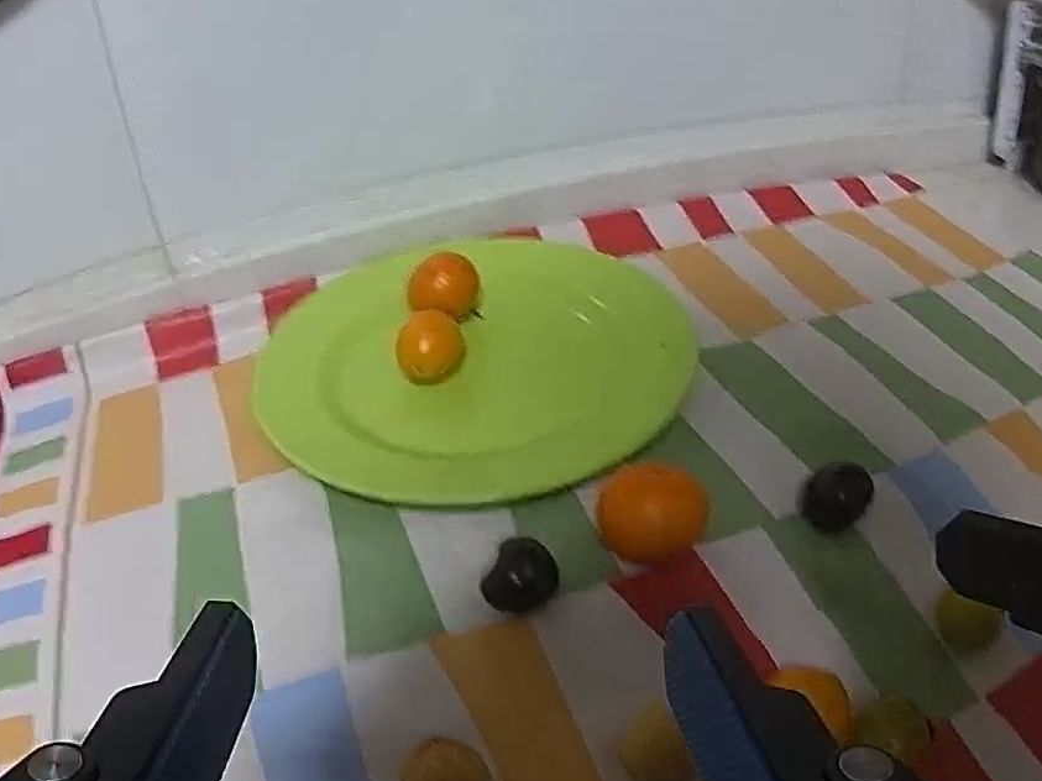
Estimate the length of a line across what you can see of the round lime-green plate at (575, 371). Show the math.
Real size ≈ 21.4 cm
Edges: (254, 391), (696, 354)
Apparent size = sqrt((696 - 254)^2 + (391 - 354)^2) = 444 px
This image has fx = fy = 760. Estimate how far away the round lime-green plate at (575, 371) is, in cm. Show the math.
Distance from the camera = focal length * real size / apparent size = 760 * 21.4 / 444 = 36.6 cm
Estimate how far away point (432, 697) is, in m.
0.244
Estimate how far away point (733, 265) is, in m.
0.447
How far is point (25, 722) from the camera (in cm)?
24.5
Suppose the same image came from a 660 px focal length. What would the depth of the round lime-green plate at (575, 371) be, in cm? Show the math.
Distance from the camera = focal length * real size / apparent size = 660 * 21.4 / 444 = 31.8 cm
